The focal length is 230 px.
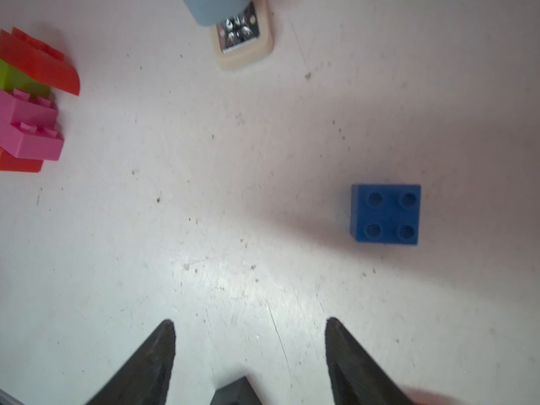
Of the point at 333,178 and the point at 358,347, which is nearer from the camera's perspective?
the point at 358,347

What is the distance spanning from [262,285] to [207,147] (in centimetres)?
10.5

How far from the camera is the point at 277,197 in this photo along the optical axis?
163mm

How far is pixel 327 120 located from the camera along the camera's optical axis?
0.154 meters

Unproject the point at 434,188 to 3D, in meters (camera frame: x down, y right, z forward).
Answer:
(-0.008, 0.100, 0.147)

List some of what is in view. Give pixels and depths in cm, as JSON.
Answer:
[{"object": "blue brick", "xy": [385, 214], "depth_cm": 13.3}]

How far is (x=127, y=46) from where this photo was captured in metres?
0.173

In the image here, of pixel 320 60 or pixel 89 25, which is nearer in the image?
pixel 320 60

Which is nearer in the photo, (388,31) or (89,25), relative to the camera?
(388,31)

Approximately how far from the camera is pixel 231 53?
149mm

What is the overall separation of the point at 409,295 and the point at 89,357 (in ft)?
0.916

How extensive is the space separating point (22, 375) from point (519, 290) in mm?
434

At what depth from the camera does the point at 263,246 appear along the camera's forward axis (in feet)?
0.548

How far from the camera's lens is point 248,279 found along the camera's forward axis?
0.171m

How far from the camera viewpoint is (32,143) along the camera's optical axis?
0.169 metres

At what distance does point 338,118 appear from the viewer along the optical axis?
152mm

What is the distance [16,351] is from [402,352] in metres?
0.366

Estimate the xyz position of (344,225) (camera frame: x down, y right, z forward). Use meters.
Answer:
(0.015, 0.049, 0.157)
